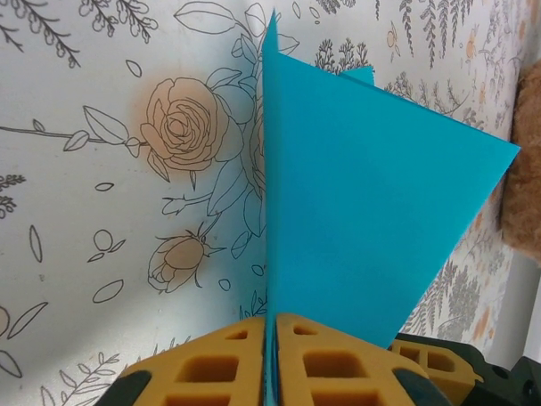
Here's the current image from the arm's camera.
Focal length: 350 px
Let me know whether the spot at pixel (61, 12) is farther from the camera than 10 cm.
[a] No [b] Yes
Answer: [a] No
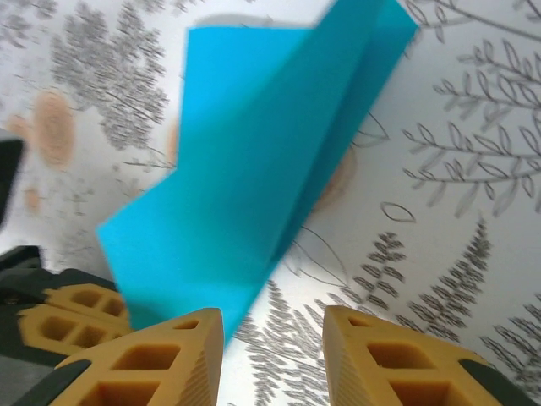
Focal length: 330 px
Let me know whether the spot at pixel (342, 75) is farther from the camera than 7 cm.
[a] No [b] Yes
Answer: [b] Yes
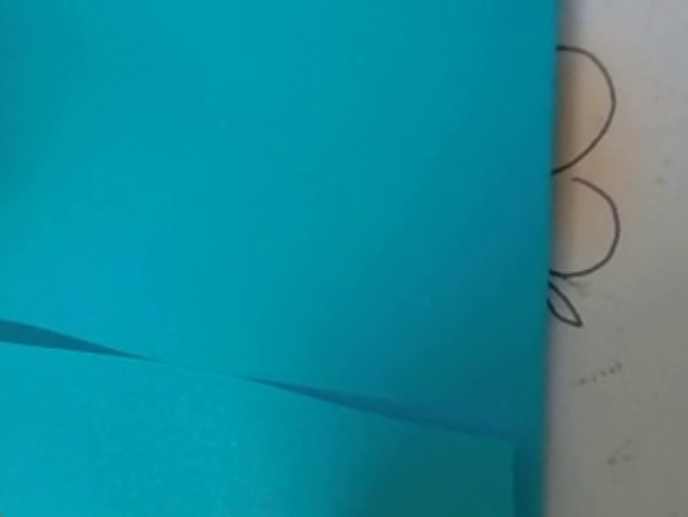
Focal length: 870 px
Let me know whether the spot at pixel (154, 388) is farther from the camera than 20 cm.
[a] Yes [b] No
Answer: [b] No
